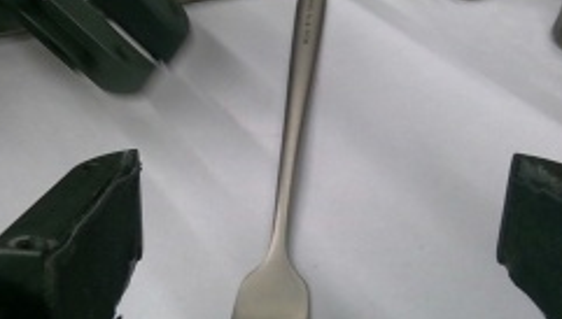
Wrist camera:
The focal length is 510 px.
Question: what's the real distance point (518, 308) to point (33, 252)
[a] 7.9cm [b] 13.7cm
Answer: b

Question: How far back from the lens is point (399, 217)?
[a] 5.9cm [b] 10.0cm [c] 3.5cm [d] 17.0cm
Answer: d

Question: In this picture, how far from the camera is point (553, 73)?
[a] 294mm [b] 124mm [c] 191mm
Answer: c

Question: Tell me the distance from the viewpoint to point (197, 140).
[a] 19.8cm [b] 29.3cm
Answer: a

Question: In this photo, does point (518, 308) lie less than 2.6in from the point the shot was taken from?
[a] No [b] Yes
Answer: a

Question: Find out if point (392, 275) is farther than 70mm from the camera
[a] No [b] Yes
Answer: b

